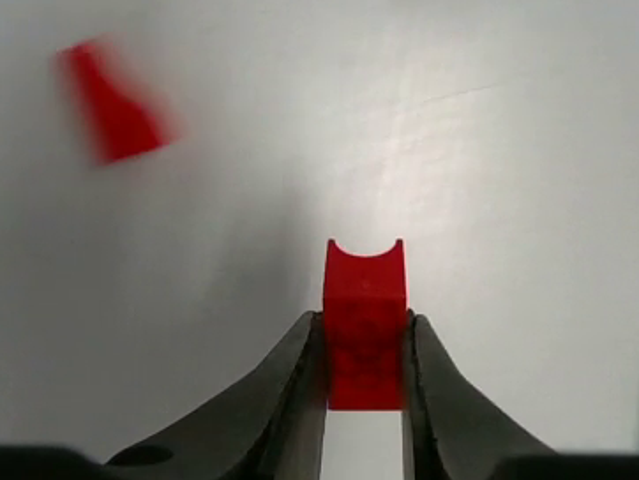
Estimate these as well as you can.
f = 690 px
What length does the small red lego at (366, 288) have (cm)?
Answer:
Roughly 3.1 centimeters.
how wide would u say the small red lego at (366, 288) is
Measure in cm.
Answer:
Roughly 1.6 centimeters.
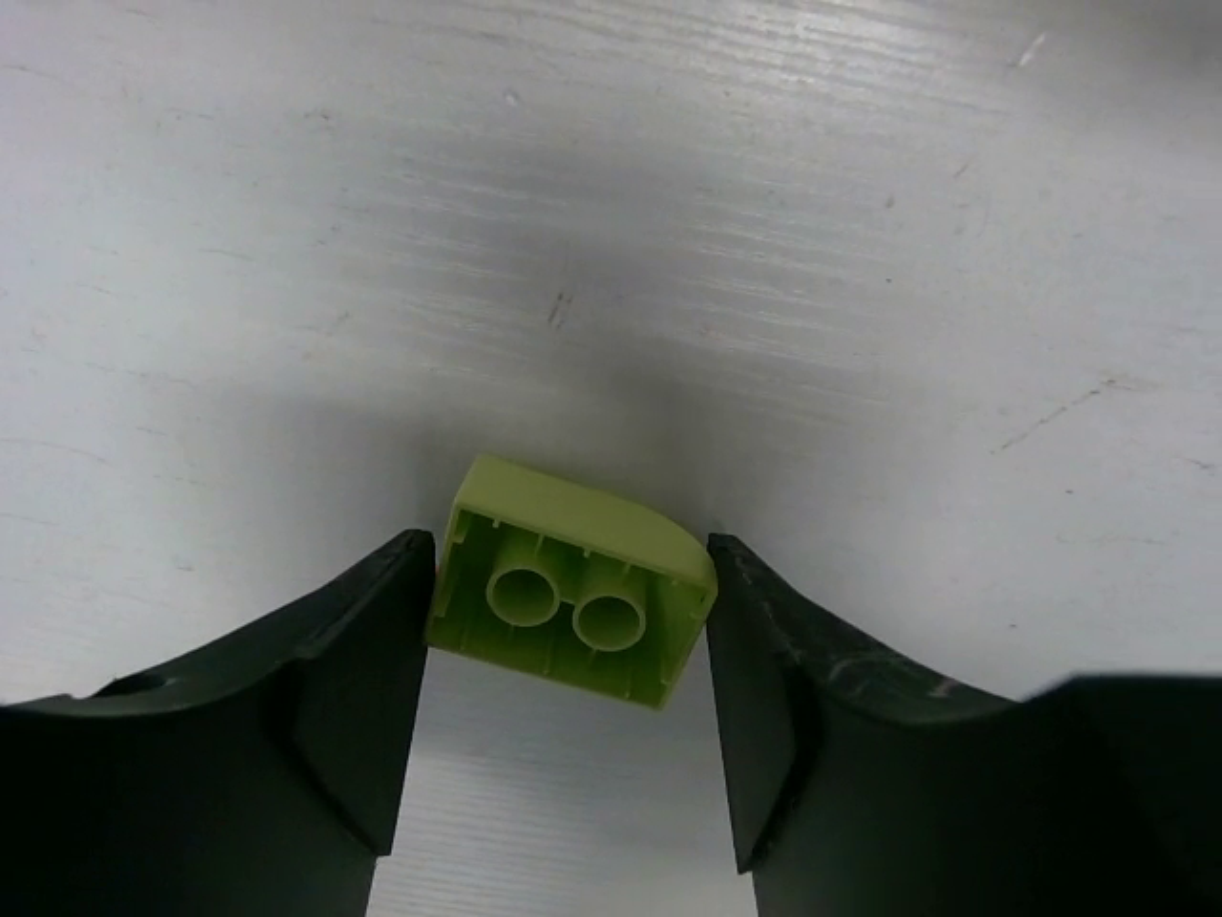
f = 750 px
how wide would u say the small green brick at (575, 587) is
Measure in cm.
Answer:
Roughly 4.7 centimeters.
